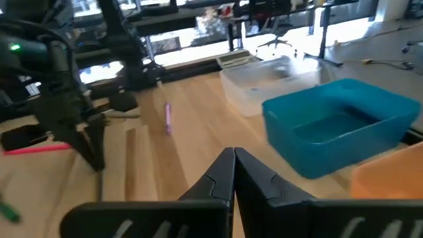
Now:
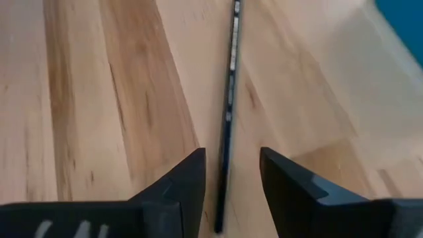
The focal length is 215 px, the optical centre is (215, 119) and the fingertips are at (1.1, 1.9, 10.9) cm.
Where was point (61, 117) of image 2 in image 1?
[129, 194]
